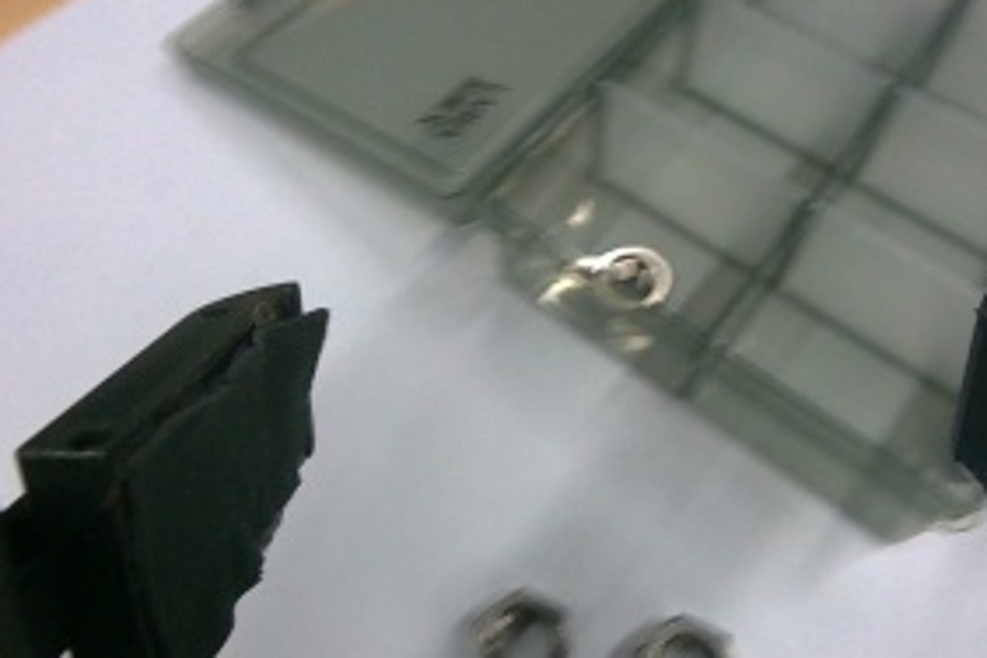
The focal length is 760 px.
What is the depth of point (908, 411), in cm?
20.3
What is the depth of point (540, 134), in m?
0.200
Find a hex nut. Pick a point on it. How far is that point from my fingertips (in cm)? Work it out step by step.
Where the fingertips would meet: at (628, 348), depth ≈ 11.4 cm
Hex nut: at (523, 610), depth ≈ 17.3 cm
Forward = object depth − fingertip depth = 17.3 − 11.4 = 5.9 cm
Right of the fingertips ≈ -1.9 cm
Down from the fingertips ≈ 6.4 cm
Distance = √(forward² + right² + down²) = √(5.9² + (-1.9)² + 6.4²) = 8.9 cm
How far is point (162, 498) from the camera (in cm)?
6.5
